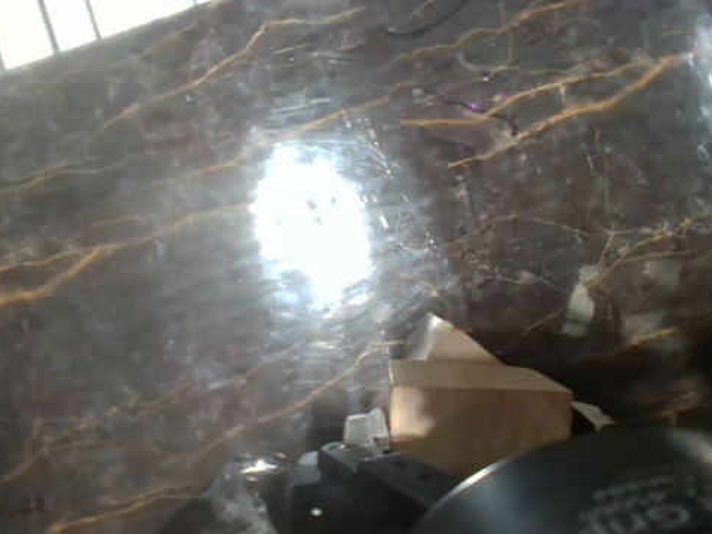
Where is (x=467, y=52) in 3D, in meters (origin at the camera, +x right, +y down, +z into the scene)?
(0.048, -0.093, 0.292)

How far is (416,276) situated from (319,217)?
4.9 centimetres

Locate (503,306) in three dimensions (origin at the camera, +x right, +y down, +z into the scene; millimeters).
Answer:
(64, 17, 290)

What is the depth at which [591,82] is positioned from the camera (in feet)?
0.956

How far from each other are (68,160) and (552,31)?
21.7 centimetres

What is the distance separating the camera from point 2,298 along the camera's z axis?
0.291m

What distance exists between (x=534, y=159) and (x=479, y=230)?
0.039m

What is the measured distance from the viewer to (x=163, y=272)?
0.955 ft

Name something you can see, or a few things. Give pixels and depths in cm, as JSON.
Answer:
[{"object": "pale block", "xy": [473, 410], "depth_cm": 17.9}]

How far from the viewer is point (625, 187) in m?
0.290

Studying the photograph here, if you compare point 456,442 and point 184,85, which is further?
point 184,85

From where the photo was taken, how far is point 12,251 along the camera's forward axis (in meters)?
0.291

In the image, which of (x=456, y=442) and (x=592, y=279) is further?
(x=592, y=279)

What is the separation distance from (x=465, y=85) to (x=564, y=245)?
8.1cm

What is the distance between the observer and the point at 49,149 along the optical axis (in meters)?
0.293

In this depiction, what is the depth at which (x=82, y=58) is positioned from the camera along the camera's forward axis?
0.295m

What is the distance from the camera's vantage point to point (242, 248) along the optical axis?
0.291 m
